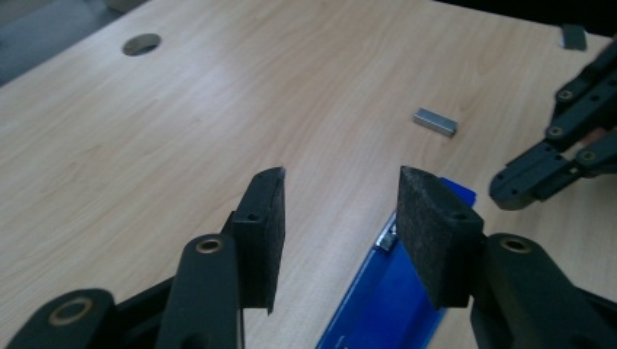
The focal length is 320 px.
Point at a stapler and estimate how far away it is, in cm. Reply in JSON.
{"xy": [393, 298], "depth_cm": 16.8}
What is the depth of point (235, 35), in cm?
39.0
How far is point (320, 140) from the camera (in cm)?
28.2
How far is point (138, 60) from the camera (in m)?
0.376
